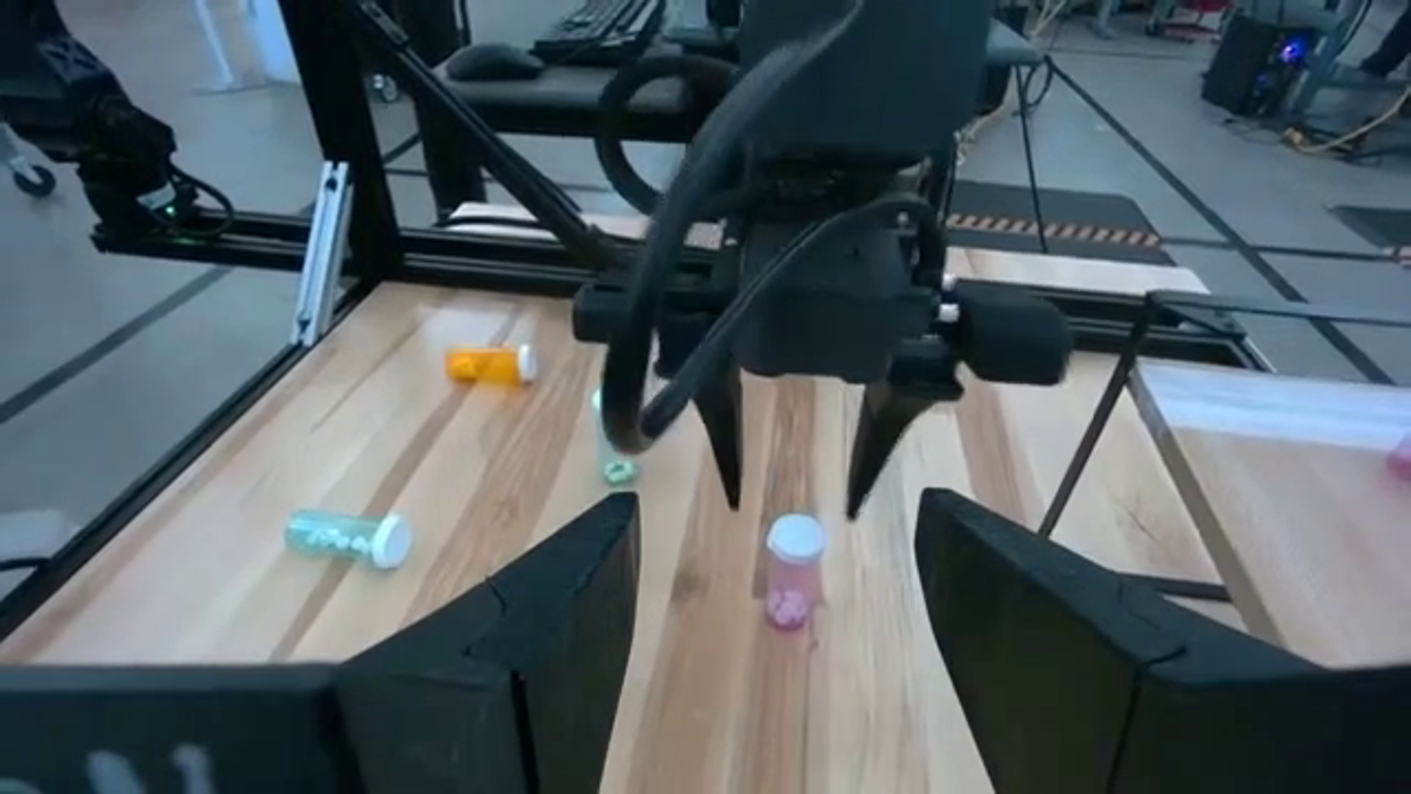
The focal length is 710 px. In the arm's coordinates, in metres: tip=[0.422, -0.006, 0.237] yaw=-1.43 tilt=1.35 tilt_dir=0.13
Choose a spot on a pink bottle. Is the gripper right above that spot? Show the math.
Pink bottle: at (788, 567)
Where the gripper would land: below the image
Offset right in the image ≈ 0.033 m
Offset up in the image ≈ 0.159 m
Image right, in the arm's axes = (cos(yaw), sin(yaw)) = (cos(-1.43), sin(-1.43)) = (0.140, -0.990)
Image up, in the arm's axes = (-sin(yaw), cos(yaw)) = (0.990, 0.140)
Move = offset right * image right + offset up * image up = 0.033 * (0.140, -0.990) + 0.159 * (0.990, 0.140) = (0.162, -0.010) m
Goal = tip + move = (0.422, -0.006) + (0.162, -0.010) = (0.584, -0.016) m
Distance to move = sqrt(0.162^2 + (-0.010)^2) = 0.162 m
Lined up (within 0.02 m)? 0.162 >= 0.02, so no
